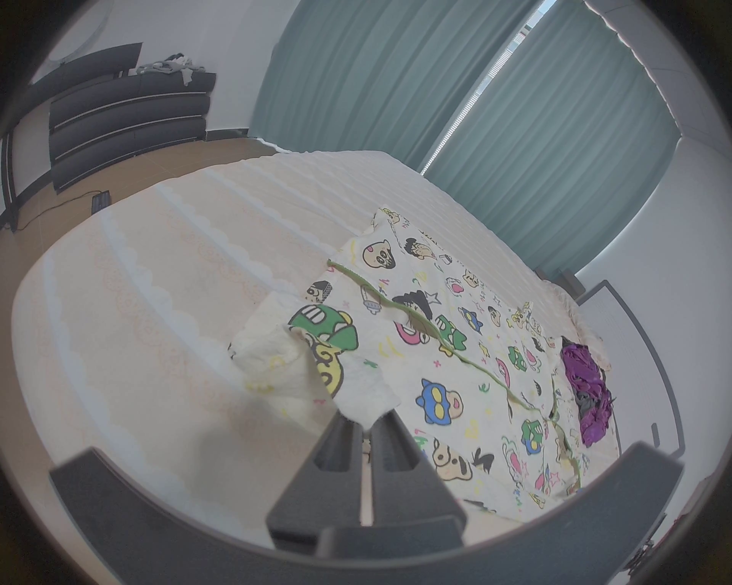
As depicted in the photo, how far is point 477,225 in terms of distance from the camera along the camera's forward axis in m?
0.867

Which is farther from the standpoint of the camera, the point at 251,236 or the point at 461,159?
the point at 461,159

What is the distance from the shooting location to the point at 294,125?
1.417 meters

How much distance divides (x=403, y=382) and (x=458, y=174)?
65.86 inches

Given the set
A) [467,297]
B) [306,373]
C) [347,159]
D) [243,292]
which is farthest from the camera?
[347,159]

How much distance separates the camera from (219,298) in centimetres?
11.7

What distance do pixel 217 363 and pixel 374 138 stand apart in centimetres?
180.3

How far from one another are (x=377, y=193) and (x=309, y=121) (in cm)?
169.1

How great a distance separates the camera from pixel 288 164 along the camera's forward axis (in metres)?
0.312

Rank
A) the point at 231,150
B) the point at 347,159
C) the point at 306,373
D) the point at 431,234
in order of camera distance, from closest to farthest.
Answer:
1. the point at 306,373
2. the point at 431,234
3. the point at 347,159
4. the point at 231,150

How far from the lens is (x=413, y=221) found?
401 millimetres

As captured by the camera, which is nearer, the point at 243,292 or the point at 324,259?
the point at 243,292

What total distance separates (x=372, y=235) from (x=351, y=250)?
5.8cm

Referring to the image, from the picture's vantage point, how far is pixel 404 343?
157 millimetres

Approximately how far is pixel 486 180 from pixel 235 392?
5.917 ft

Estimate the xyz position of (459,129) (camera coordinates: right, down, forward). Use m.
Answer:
(0.686, -1.181, 1.086)

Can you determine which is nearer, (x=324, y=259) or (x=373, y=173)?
(x=324, y=259)

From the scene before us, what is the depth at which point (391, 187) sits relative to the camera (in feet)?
1.654

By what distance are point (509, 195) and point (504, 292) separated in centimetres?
138.5

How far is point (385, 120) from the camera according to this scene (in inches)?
48.47

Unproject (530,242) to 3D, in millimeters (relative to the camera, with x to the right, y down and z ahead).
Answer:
(1493, -455, 1424)

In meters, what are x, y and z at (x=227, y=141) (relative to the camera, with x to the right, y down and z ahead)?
(-1.219, -1.343, 1.260)

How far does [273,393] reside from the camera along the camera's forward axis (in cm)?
10.0
